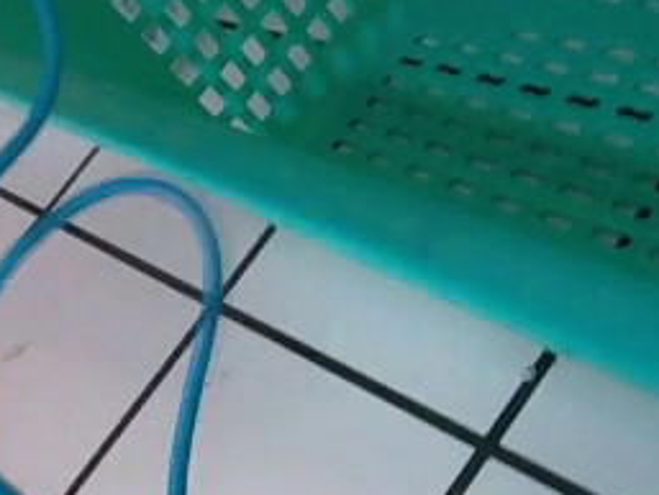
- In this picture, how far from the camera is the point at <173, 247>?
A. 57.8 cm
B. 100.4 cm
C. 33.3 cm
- C
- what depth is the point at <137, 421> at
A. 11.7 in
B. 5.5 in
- A
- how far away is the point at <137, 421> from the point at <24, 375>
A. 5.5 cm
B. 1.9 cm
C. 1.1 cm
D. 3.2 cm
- A
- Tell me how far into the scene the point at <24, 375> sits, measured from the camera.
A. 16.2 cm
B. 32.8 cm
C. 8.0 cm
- B
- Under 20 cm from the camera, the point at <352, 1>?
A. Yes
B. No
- B
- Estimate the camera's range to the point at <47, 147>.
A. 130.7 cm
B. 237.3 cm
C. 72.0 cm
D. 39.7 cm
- D
